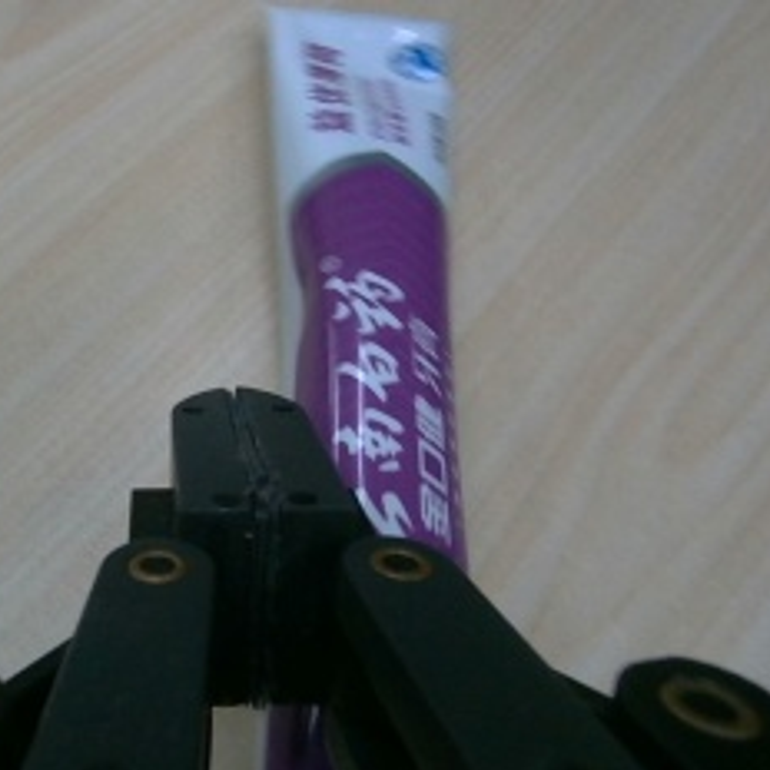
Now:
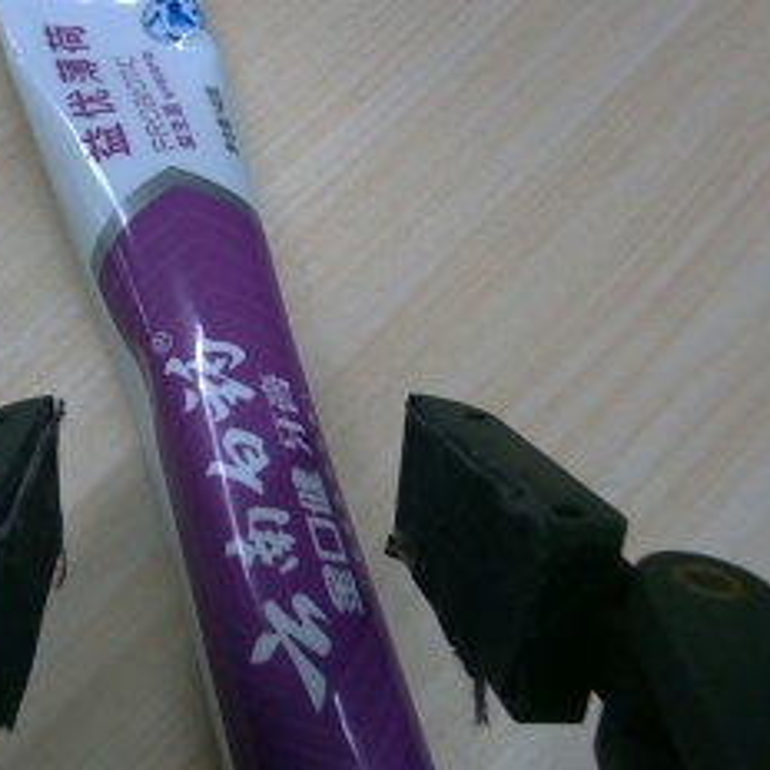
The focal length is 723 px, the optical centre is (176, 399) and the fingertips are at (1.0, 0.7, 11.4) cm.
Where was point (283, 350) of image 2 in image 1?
[437, 307]
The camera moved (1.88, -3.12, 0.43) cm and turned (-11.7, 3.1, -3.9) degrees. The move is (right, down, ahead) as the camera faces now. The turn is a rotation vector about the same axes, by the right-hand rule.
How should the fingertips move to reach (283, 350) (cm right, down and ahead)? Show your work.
In image 1: (437, 307)
Lens distortion: small
With the camera's turn undone = (437, 307) rotated by (11.7, -3.1, 3.9) degrees = (415, 172)
Disparity in y = 172 − 350 = -178 px
Pixels from centre = 172 − 399 = -227 px
Depth = (focal length × move down − pixels from centre × move ahead) / disparity = (723 × (-3.12) − (-227) × 0.43) / (-178) = (-2255.76 − (-97.61)) / (-178) = -2158.15 / (-178) = 12.1 cm
Right of the camera = (x − centre x) × depth / focal length = (283 − 176) × 12.1 / 723 = 1.8 cm
Down from the camera = (y − centre y) × depth / focal length = (350 − 399) × 12.1 / 723 = -0.8 cm
From the fingertips = (right, down, depth) − fingertips = (1.8, -0.8, 12.1) − (1.0, 0.7, 11.4) = (0.8, -1.5, 0.7) cm
Is that point where the fingertips would close? maybe
